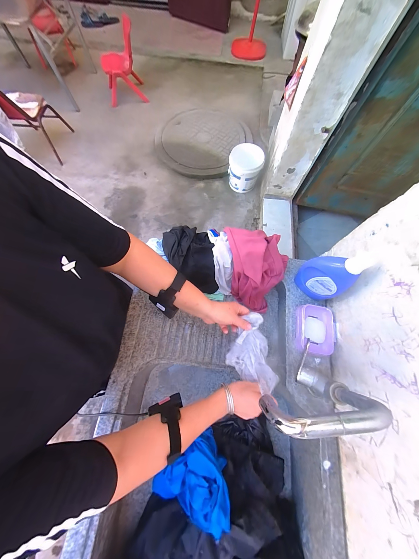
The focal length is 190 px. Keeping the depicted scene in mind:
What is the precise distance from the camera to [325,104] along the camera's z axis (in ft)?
2.986

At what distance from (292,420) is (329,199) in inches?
61.66

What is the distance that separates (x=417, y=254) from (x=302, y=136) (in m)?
1.075

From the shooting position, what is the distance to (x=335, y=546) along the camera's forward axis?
1.250ft

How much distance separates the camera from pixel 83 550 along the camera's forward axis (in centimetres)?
36.7

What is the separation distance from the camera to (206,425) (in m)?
0.365

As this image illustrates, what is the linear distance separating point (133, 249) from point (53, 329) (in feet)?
0.603

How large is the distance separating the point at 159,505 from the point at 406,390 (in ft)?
1.998

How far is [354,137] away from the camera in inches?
38.29

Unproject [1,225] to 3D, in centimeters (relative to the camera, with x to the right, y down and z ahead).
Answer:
(-18.9, -4.9, 17.5)

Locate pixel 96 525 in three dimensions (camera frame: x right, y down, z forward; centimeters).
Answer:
(-22.4, 48.8, 38.1)

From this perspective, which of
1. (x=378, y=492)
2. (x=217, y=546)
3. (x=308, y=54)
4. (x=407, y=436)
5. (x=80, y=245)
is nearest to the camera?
(x=80, y=245)

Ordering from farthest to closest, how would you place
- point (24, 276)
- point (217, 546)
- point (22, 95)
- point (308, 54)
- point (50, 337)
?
point (22, 95) → point (308, 54) → point (217, 546) → point (50, 337) → point (24, 276)

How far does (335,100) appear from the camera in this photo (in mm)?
890

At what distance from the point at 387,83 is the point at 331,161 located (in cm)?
37.0

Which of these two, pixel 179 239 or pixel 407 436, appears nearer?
pixel 407 436

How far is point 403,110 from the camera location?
83.7cm

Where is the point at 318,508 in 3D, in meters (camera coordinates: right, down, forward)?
(0.238, 0.499, 0.418)

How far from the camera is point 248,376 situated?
0.453 meters

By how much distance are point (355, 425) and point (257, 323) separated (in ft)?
0.750

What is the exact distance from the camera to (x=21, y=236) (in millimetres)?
190

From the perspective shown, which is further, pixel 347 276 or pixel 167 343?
pixel 167 343
